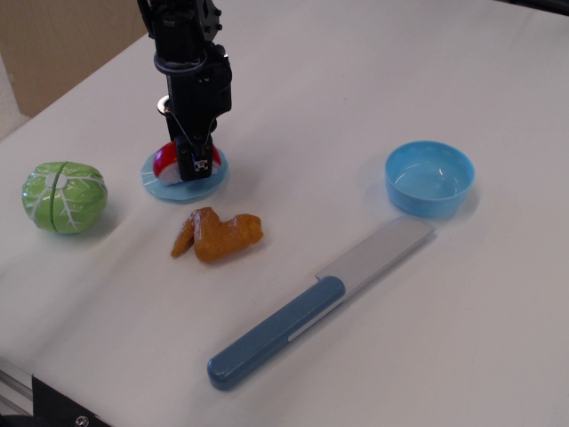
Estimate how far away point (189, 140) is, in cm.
41.5
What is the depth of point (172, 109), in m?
0.438
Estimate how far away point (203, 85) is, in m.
0.418
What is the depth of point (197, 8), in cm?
36.5
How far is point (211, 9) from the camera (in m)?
0.390
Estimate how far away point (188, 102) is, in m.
0.426
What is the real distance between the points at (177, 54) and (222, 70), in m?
0.037
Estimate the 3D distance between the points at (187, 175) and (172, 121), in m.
0.052
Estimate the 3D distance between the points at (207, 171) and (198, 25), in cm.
13.4
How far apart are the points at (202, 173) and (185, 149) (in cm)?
4.2
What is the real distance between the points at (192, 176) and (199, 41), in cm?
12.2
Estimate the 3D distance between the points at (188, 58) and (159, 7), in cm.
4.5
